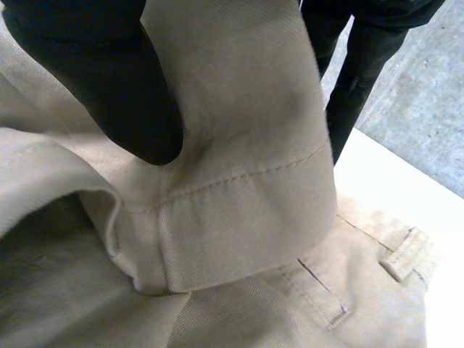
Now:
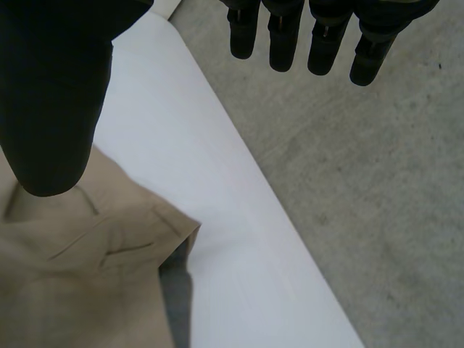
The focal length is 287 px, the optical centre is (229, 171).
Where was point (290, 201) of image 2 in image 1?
[431, 160]
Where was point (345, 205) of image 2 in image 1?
out of view
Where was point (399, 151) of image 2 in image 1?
out of view
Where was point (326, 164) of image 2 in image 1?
out of view
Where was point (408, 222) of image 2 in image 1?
out of view
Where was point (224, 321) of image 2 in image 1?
out of view
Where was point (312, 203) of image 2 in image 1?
out of view
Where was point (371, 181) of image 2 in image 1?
out of view
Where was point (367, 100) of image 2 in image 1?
out of view
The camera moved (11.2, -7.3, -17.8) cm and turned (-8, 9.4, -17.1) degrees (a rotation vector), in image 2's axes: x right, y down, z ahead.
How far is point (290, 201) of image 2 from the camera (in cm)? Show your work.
Same point in image 1: (431, 160)
Lens distortion: small
With the camera's turn undone = (431, 160) rotated by (8, -9.4, 17.1) degrees = (369, 171)
Shift in x = 369 - 290 = 79 px
Pixels from centre = 369 - 229 = 140 px
Depth = (focal length * move right - pixels from centre * move ahead) / shift = (287 * 11.2 - 140 * (-17.8)) / 79 = (3214.4 - (-2492)) / 79 = 5706.4 / 79 = 72.2 cm
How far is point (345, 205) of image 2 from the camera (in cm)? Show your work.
Same point in image 1: out of view, so can't triangulate
Estimated depth: about 63.4 cm
